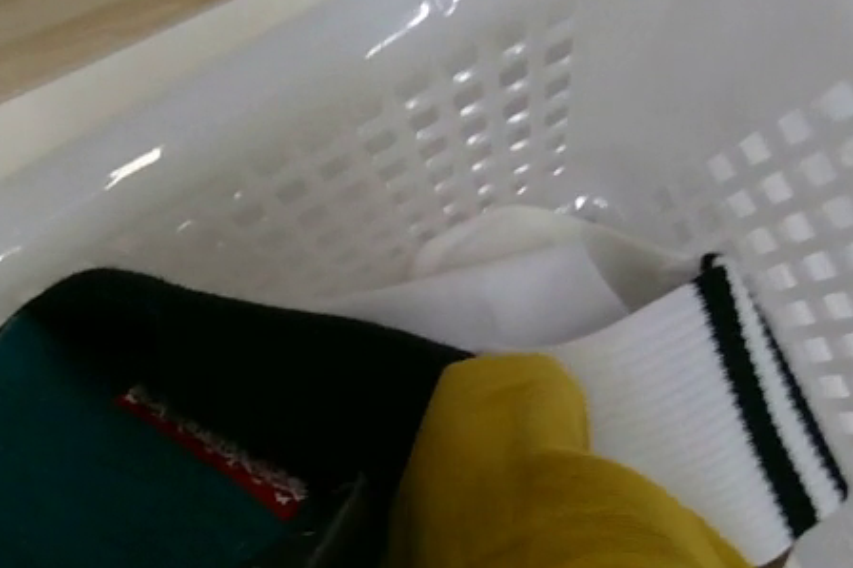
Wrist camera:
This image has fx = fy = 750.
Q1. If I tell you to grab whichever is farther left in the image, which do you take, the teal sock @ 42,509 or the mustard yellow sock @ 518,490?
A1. the teal sock

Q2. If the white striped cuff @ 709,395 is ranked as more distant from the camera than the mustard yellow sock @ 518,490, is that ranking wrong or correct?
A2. correct

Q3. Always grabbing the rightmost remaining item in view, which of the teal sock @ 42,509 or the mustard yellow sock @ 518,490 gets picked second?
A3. the teal sock

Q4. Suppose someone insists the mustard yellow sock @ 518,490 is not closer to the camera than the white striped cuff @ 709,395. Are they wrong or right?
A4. wrong

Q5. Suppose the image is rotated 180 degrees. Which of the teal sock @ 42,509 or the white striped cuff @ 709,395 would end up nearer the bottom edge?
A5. the white striped cuff

